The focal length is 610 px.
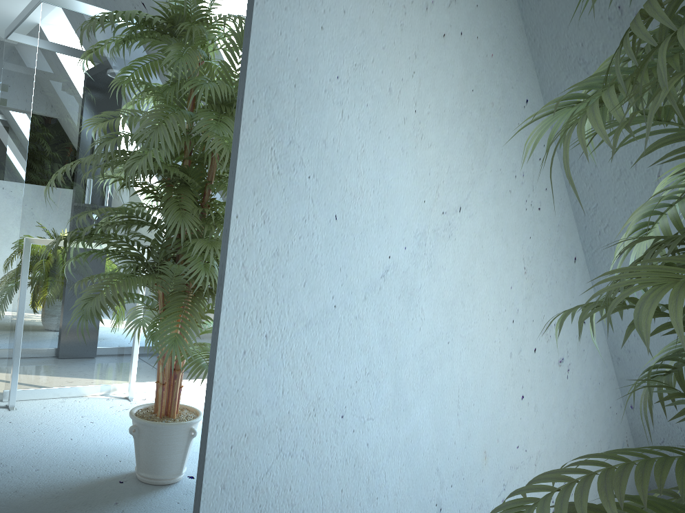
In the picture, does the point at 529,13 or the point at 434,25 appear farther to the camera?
the point at 529,13

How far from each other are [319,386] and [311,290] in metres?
0.25

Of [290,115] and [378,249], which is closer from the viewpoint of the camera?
[290,115]

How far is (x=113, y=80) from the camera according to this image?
1.18 meters

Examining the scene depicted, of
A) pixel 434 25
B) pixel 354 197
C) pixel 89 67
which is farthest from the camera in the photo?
pixel 434 25

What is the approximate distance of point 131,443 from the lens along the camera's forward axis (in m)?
1.27

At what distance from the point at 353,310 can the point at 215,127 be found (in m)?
0.58

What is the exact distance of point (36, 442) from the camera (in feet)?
3.77

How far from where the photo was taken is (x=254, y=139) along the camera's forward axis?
1359 mm

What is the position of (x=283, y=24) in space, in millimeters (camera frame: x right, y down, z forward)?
(-134, -524, 1379)

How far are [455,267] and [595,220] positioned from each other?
2.10 ft

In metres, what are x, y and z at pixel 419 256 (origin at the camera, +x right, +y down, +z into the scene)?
(0.22, 0.00, 1.71)

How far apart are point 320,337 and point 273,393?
0.18m

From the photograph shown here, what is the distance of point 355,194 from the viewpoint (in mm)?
1553

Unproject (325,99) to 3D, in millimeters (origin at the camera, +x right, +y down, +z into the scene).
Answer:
(-40, -379, 1470)

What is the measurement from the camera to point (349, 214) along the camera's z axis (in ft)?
5.07

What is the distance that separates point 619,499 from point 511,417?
4.82 feet

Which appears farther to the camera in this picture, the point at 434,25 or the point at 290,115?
the point at 434,25

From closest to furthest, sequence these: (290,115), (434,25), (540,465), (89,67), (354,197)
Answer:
(89,67) → (290,115) → (354,197) → (434,25) → (540,465)

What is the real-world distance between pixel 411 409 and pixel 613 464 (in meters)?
1.27

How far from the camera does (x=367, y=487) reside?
167 centimetres

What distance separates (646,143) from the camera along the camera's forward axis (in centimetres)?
59

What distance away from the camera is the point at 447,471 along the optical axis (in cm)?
187
